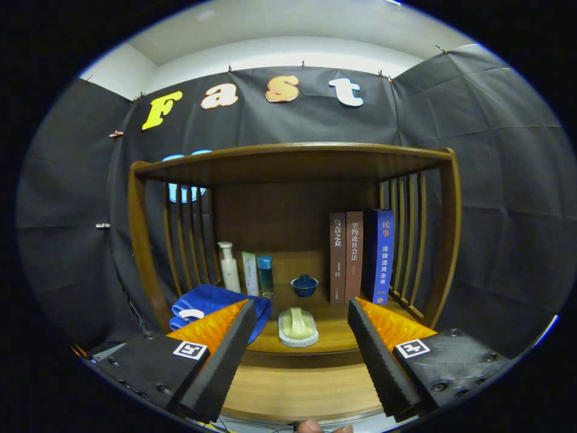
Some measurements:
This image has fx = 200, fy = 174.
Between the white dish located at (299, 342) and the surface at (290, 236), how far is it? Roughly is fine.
Approximately 38 cm

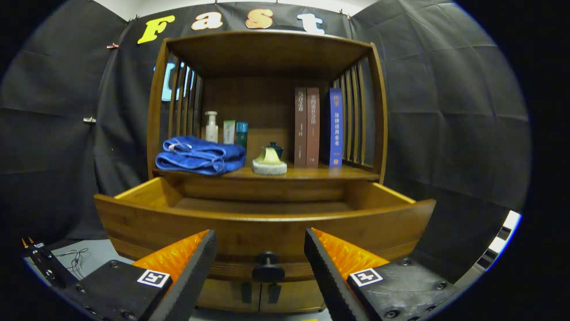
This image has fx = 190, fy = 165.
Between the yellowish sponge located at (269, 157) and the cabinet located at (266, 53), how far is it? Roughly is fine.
Approximately 35 cm

